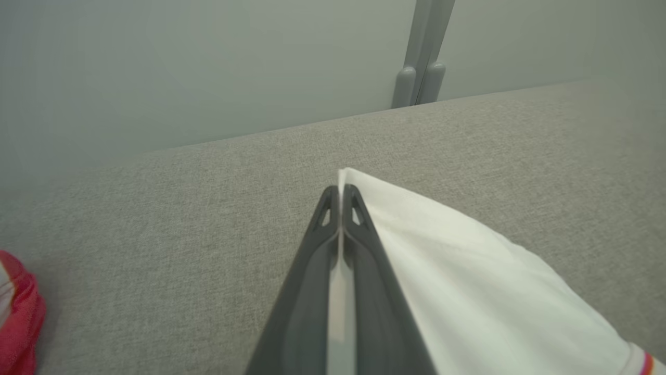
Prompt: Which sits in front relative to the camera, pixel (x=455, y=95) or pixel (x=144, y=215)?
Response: pixel (x=144, y=215)

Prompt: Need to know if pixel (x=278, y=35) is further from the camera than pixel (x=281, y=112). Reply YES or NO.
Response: NO

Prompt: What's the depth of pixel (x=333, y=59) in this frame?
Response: 45.5 cm

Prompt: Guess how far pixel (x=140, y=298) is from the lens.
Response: 13.5 cm

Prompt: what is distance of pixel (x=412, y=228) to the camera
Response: 16.1 cm

